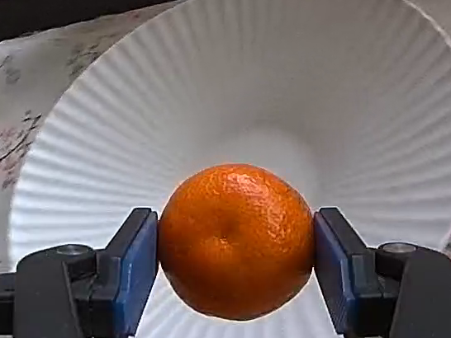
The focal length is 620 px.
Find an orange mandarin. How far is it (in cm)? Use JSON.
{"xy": [238, 241], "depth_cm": 12.7}
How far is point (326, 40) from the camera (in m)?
0.29
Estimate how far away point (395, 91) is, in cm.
25.3
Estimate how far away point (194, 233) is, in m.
0.13
